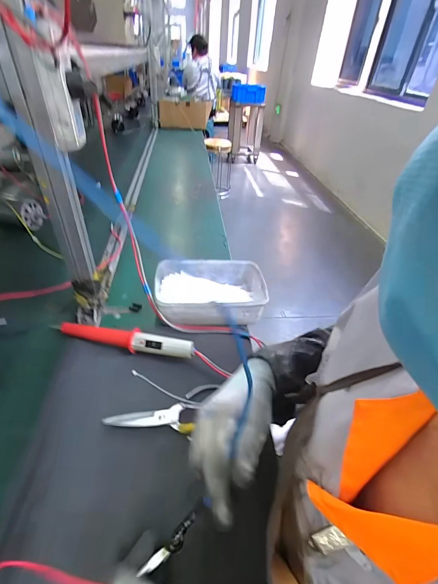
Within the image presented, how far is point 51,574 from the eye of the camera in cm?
22.7

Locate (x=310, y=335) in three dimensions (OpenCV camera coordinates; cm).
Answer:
(12.8, 6.7, 42.3)

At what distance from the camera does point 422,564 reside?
0.13 metres

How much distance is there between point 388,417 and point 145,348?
1.316 feet

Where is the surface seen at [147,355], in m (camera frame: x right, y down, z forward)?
(-0.127, 0.119, 0.520)

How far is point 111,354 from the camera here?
0.52 metres

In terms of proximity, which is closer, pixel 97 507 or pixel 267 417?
pixel 267 417

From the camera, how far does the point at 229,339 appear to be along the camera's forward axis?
588 millimetres

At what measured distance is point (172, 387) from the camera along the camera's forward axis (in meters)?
0.48

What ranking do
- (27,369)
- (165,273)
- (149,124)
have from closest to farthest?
(27,369) → (165,273) → (149,124)

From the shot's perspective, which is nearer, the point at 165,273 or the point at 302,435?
the point at 302,435

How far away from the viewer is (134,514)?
32.8 centimetres

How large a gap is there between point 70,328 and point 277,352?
393mm

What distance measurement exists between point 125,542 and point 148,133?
7.300 ft

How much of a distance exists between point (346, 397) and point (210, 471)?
0.13 metres

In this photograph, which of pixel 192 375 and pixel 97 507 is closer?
pixel 97 507

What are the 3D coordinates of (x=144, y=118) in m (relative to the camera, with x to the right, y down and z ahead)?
(-0.498, -1.118, 2.083)

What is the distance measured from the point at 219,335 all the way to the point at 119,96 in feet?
8.22

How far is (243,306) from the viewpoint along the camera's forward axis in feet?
1.88

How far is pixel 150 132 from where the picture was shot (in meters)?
2.08

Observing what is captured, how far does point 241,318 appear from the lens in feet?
1.97

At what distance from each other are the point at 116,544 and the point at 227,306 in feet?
1.27

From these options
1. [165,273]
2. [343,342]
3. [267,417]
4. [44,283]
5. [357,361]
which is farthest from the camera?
[44,283]
